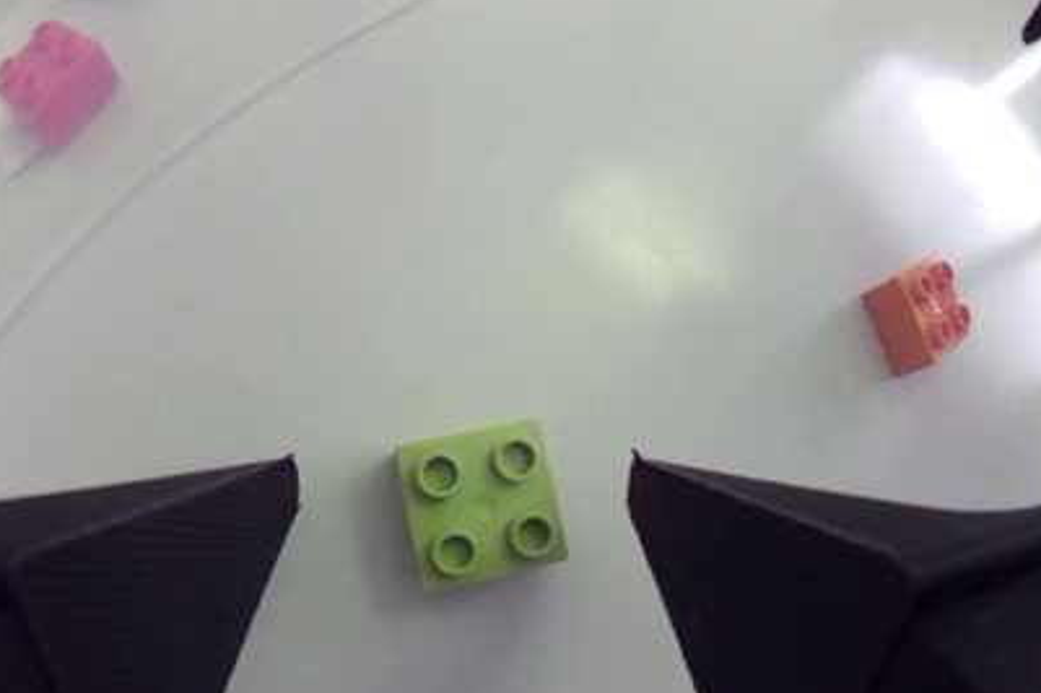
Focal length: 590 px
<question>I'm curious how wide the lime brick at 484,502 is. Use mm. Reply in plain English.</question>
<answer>Roughly 32 millimeters.</answer>
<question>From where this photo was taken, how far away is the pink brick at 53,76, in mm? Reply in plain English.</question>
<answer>133 millimeters, roughly.</answer>
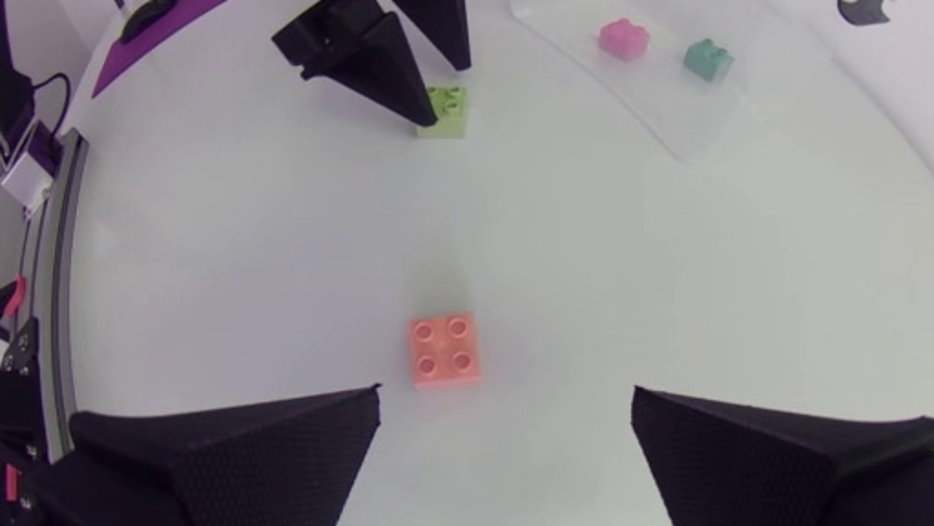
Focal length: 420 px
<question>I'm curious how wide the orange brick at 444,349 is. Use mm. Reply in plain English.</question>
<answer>Roughly 32 millimeters.</answer>
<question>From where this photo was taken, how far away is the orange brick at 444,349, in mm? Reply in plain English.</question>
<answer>188 millimeters, roughly.</answer>
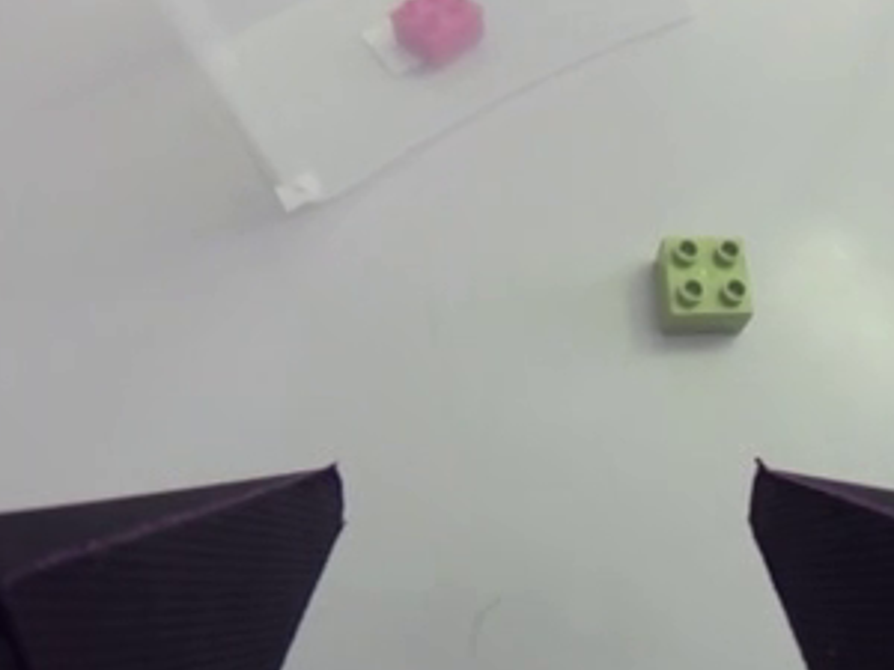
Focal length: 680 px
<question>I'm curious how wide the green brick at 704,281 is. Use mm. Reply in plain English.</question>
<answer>Roughly 34 millimeters.</answer>
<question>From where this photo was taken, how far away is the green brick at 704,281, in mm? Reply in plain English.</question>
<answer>240 millimeters, roughly.</answer>
